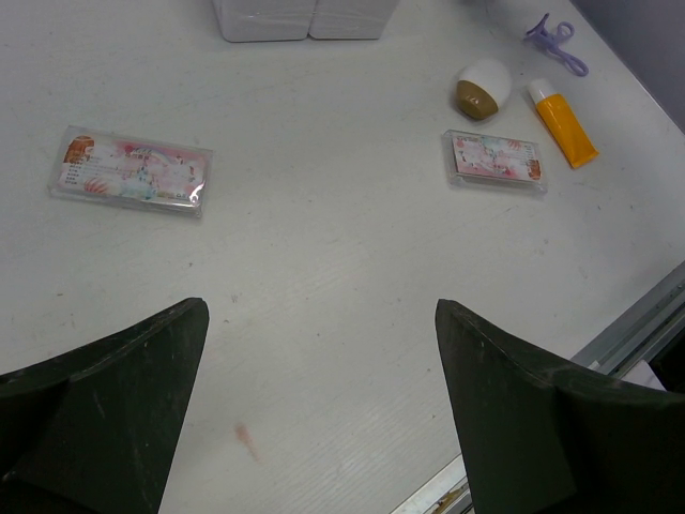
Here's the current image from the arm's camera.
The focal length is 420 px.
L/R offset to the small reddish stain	left: 6 cm
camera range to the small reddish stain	31 cm
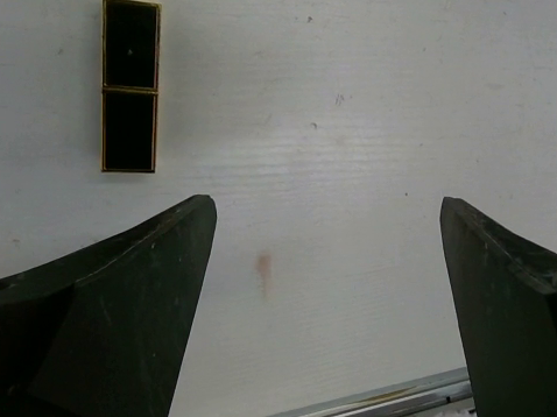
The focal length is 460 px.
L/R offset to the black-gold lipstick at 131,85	left: 8 cm
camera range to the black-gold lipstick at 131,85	19 cm
